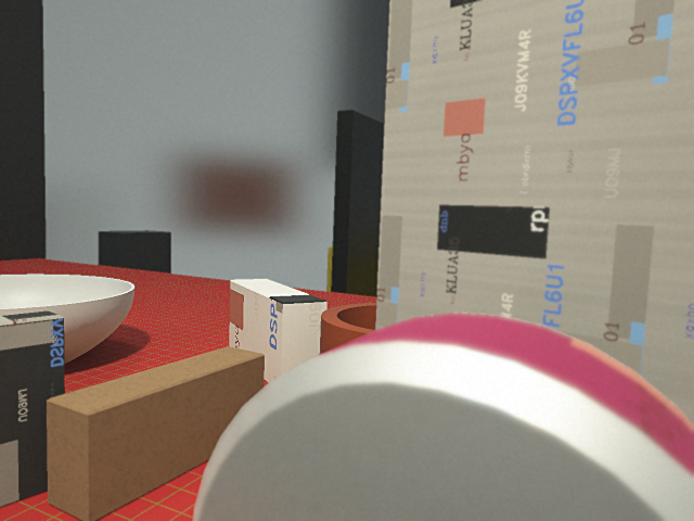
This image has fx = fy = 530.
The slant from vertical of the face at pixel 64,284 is 10 deg.
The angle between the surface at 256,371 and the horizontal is 90 deg.
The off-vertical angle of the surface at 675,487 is 35 deg.
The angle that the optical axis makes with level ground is 5 deg.
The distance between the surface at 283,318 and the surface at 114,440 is 0.127 m.
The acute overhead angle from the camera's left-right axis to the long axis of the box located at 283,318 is 61 deg.
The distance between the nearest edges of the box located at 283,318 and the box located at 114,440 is 0.045 m.
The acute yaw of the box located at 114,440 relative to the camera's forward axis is 29 deg.
